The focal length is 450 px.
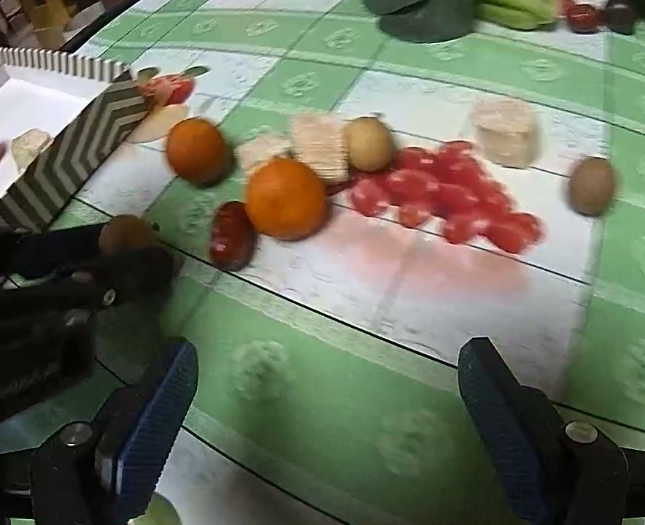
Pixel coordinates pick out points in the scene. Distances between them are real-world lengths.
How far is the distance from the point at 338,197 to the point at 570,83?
0.14 m

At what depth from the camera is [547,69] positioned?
21.0 centimetres

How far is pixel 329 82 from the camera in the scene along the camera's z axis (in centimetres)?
23.5

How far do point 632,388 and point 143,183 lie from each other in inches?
9.30

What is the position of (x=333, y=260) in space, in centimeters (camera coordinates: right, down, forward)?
(0.4, -0.1, 17.2)

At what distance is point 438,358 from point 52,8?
234.1 centimetres

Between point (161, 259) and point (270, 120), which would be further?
point (270, 120)

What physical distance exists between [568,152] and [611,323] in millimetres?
83

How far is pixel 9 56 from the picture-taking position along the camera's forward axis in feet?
0.99

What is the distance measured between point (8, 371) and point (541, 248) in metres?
0.17

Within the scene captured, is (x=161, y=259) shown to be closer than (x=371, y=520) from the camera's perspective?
No

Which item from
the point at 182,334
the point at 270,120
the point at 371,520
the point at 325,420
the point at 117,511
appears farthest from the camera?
the point at 270,120

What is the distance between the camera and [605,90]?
0.19 meters

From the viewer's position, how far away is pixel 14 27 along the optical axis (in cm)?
303.9

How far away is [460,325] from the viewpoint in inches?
5.81

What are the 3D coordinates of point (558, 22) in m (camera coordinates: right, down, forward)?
(0.157, -0.156, 0.236)

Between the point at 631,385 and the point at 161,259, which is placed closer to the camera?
the point at 631,385

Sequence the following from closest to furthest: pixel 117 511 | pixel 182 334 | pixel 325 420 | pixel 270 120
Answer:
pixel 117 511 → pixel 325 420 → pixel 182 334 → pixel 270 120

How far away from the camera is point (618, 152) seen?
17.1 cm

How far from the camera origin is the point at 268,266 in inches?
6.92

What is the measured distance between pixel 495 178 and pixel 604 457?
13.4cm

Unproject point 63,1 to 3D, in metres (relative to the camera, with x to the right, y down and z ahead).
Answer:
(-1.212, -1.175, 1.556)

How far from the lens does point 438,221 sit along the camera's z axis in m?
0.17
